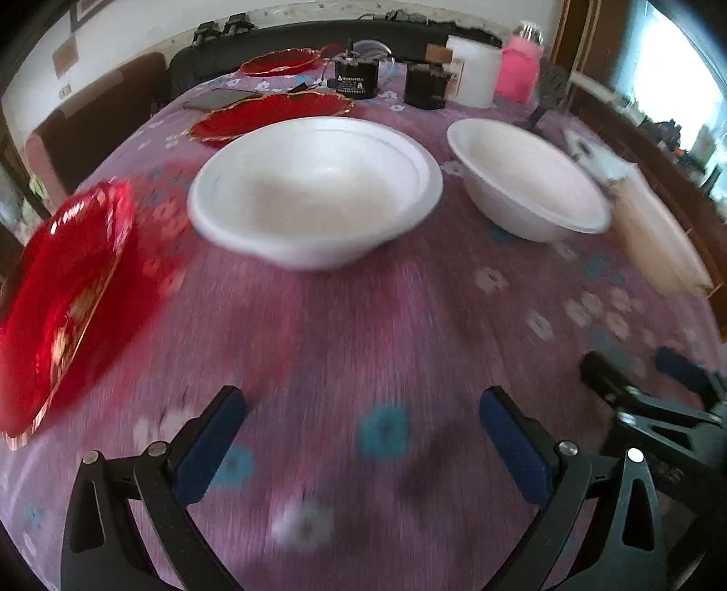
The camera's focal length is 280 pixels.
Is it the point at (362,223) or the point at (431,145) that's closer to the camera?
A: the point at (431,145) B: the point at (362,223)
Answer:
B
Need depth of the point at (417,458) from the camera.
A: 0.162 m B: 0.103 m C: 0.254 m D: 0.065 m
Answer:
B
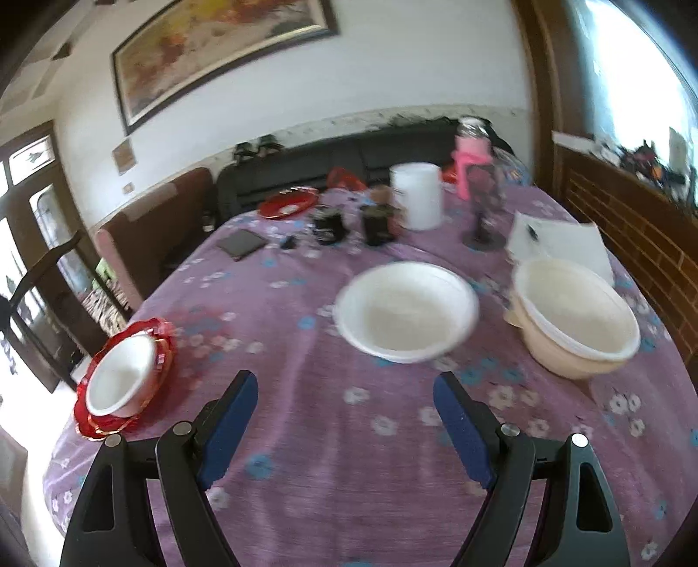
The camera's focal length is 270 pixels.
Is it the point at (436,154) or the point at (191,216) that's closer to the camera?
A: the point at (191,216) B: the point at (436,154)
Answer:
B
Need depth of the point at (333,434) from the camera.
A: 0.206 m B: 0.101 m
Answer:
A
